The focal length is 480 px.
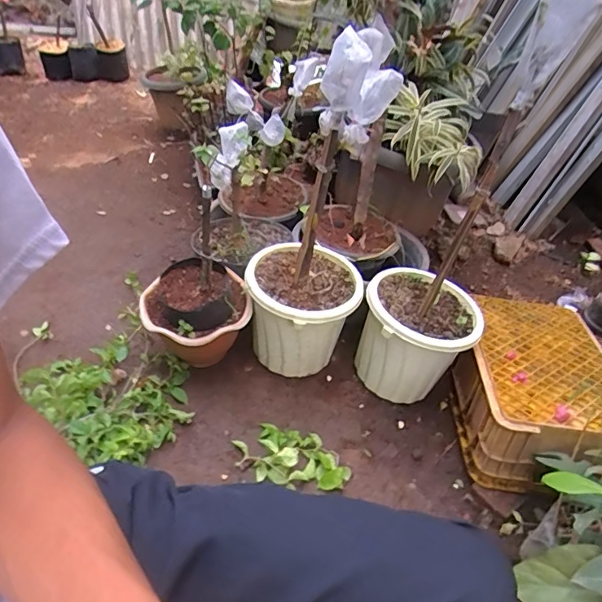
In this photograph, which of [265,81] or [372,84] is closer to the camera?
[372,84]

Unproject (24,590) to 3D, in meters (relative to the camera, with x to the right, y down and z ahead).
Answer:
(-0.136, 0.142, 0.234)

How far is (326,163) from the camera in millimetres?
903

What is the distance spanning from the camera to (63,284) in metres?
1.31

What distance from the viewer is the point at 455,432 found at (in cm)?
112.3

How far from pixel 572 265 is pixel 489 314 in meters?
0.75

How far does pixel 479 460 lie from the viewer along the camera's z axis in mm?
977

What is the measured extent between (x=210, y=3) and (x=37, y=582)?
2.04 metres

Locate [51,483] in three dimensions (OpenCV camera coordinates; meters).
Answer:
(-0.138, 0.101, 0.263)

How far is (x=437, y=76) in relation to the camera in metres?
1.42

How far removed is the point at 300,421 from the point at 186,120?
110.2 cm

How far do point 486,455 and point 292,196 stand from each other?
908mm

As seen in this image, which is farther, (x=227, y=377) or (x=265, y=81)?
(x=265, y=81)

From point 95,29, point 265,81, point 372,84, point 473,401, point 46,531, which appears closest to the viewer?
point 46,531

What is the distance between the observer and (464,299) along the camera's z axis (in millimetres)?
1145

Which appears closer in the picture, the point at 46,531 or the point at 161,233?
the point at 46,531

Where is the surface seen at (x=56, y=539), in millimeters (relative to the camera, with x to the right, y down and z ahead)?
(-124, 122, 242)

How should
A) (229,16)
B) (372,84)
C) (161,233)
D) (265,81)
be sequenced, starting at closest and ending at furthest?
(372,84)
(161,233)
(229,16)
(265,81)

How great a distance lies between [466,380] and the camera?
1.24m

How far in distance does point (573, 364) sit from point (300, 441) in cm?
63.7

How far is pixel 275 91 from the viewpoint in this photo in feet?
6.55

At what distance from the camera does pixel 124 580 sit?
23.0 centimetres

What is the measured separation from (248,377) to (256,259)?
0.948 ft
